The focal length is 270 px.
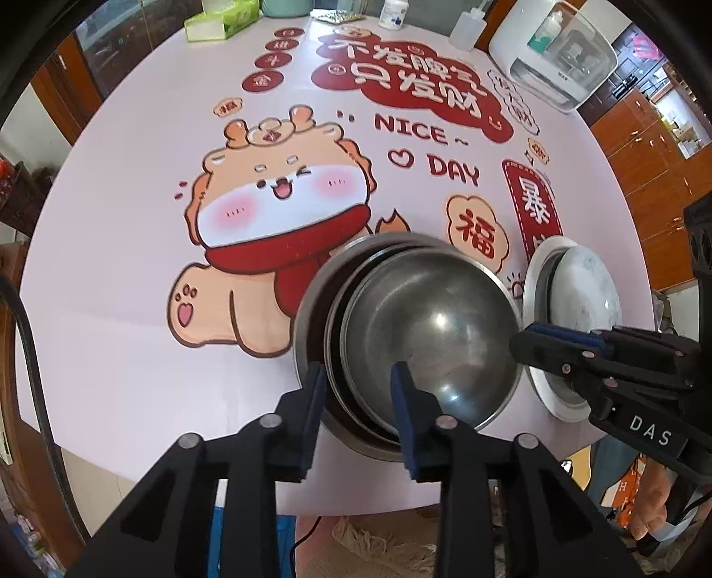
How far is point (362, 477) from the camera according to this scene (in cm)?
18.9

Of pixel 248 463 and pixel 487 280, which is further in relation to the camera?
pixel 487 280

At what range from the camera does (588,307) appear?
0.259 m

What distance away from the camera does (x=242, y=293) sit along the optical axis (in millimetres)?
203

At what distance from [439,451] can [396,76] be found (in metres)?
0.452

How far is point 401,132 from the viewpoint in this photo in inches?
10.74

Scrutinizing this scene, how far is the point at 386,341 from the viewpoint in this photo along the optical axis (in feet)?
0.503

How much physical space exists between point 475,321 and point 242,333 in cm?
16.6

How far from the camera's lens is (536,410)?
0.755 ft

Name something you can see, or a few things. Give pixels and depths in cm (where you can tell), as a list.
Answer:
- pink cloth [133,266]: 18.7 cm
- white appliance [556,53]
- green tissue box [222,17]

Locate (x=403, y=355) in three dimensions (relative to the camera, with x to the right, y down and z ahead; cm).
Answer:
(2.9, 3.2, 15.6)

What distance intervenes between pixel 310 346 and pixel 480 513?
123mm

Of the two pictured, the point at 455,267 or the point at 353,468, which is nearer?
the point at 455,267

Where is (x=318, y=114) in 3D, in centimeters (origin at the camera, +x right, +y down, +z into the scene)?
(-4.0, -21.3, 25.8)

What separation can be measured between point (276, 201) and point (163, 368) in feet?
0.570

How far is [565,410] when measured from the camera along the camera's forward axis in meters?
0.218

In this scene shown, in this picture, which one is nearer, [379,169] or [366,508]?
[366,508]

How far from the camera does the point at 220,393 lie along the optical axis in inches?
7.24
